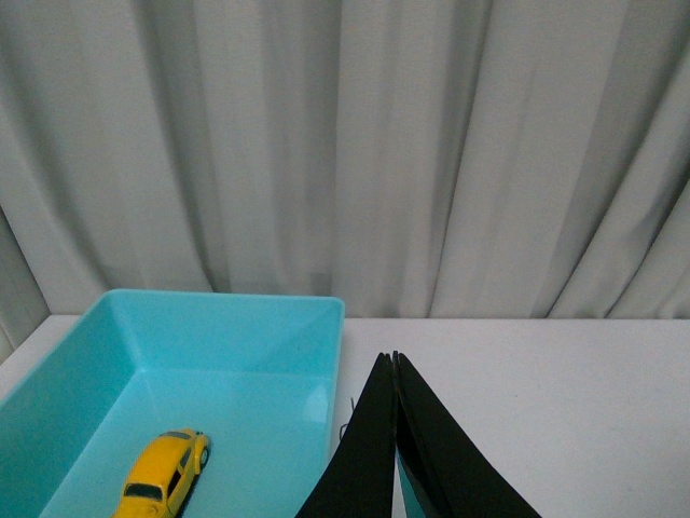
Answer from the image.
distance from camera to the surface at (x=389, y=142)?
roughly 42 cm
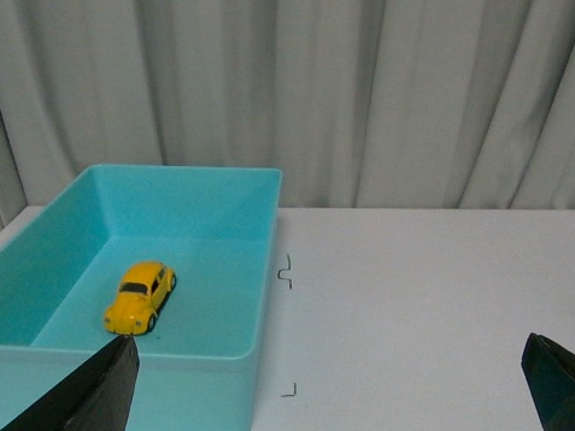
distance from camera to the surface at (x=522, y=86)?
roughly 58 cm
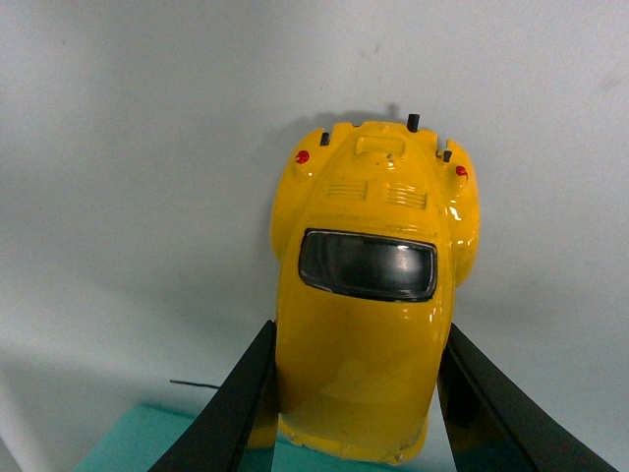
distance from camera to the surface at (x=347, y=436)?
roughly 8 cm
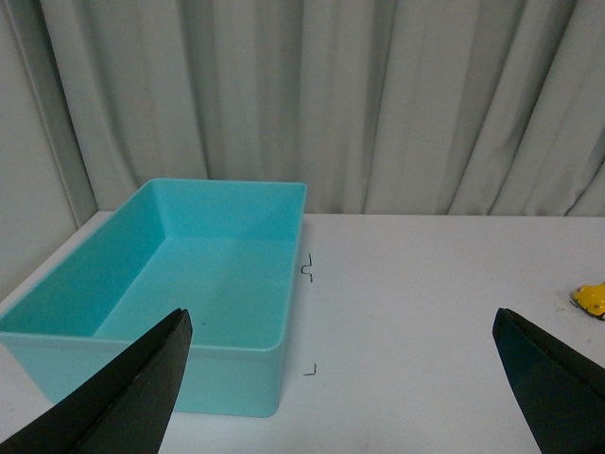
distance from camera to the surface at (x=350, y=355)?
roughly 42 cm
